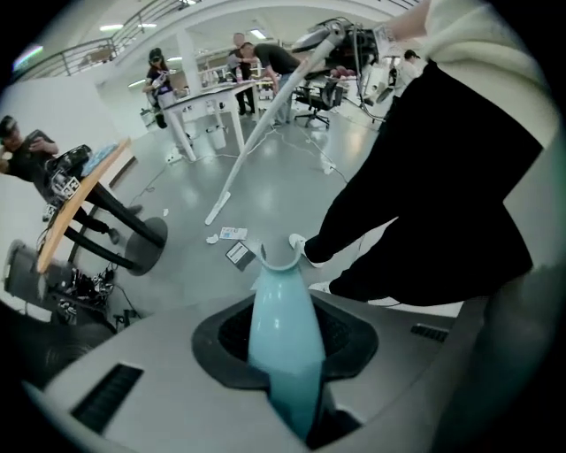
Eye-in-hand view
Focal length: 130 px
is pixel (300,208) further away than 2 metres from cam
(Y/N)
Answer:
N
Please tell me the depth of pixel (171,254) as seen from the camera. (in meters) Reply in plain English.
Answer:
The camera is separated from pixel (171,254) by 0.847 metres.
Would you say pixel (299,142) is behind pixel (234,108), depth-wise, from the camera's view? (Y/N)
Answer:
Y
Compare the depth of pixel (230,149) and pixel (330,174). Which is farther? Reply in plain English.
Answer:
Of the two, pixel (230,149) and pixel (330,174), the farther is pixel (230,149).
Give me the range from the camera to pixel (242,188). (in meters) Reply in plain English.
Answer:
From where the picture was taken, pixel (242,188) is about 1.180 metres away.
dist pixel (299,142) to pixel (234,108)? (in meters) Reply in plain English.
Answer:
The straight-line distance between pixel (299,142) and pixel (234,108) is 0.929 metres.
